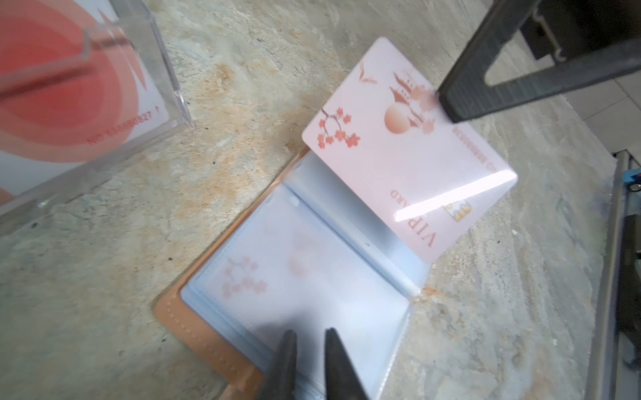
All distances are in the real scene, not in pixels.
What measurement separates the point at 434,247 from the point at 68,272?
15.0 centimetres

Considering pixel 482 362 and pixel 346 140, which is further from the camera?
pixel 482 362

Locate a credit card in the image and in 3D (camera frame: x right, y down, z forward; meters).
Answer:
(398,166), at (0.042, -0.019, 0.106)

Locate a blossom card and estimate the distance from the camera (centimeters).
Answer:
(260, 277), 10.3 centimeters

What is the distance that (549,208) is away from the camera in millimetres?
234

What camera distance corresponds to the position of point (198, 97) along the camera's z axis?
0.408ft

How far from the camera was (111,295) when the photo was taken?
0.083 meters

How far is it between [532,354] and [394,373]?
0.121 meters

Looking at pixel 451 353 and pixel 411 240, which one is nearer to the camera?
pixel 411 240

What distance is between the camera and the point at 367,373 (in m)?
0.106

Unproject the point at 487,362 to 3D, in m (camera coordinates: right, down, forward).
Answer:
(0.110, 0.088, 0.138)

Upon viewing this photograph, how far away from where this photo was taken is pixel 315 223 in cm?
12.2

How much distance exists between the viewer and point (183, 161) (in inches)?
4.31

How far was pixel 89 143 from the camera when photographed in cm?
9.1

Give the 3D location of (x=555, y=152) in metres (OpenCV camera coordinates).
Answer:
(0.319, -0.071, 0.291)

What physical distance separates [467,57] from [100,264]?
17.2 centimetres

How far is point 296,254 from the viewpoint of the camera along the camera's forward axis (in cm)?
11.3

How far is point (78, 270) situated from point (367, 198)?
0.118m

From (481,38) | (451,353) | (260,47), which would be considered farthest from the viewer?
(260,47)
